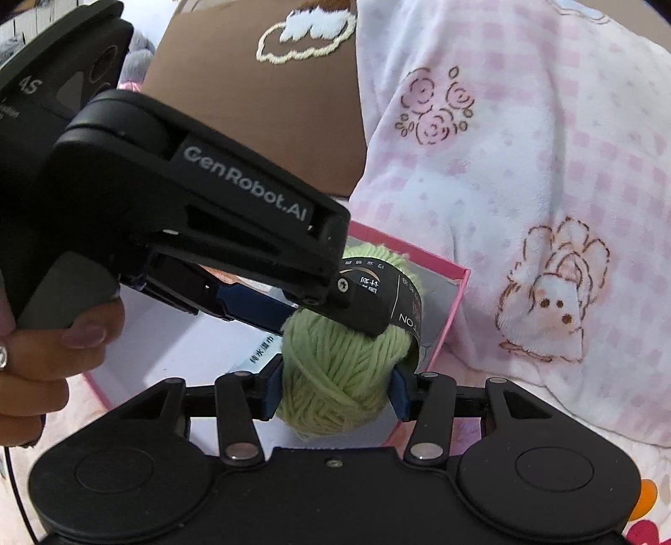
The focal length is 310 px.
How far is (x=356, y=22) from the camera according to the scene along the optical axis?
0.249m

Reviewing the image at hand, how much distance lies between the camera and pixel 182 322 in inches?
11.33

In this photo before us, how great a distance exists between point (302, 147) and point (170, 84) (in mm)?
321

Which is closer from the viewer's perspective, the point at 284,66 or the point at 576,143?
the point at 576,143

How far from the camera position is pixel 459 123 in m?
0.207

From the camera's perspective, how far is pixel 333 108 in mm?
303

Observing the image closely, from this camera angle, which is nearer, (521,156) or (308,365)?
(308,365)

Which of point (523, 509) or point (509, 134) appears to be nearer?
point (523, 509)

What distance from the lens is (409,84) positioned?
0.707ft

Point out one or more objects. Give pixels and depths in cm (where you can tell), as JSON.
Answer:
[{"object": "soft quilted cover", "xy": [654, 465]}, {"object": "brown cushion", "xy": [260, 125], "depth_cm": 35.6}]

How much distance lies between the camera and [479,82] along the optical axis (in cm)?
18.5

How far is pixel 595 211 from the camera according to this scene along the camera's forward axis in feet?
0.563

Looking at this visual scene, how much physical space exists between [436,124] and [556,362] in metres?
0.219

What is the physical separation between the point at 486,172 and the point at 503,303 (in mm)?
101

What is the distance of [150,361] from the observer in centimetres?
26.1

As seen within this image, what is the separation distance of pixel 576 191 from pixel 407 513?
246 millimetres

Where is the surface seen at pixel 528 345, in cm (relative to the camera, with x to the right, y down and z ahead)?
(15.9, 4.4, 22.0)

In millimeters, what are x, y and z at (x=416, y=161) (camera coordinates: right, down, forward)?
(70, -110, 243)
